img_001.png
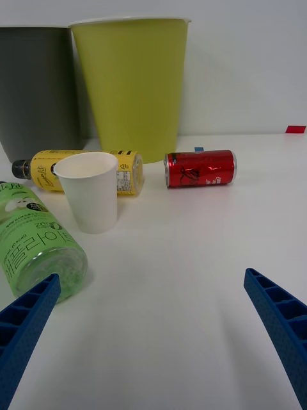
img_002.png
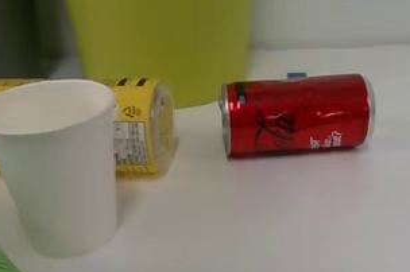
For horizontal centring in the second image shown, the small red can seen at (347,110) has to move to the left.
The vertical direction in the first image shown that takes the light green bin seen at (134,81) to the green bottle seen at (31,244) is down.
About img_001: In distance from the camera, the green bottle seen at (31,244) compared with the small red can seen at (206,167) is closer.
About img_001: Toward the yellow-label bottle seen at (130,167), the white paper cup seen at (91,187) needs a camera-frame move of 3 cm right, 3 cm up and 8 cm forward.
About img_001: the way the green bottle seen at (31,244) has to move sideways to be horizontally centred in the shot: right.
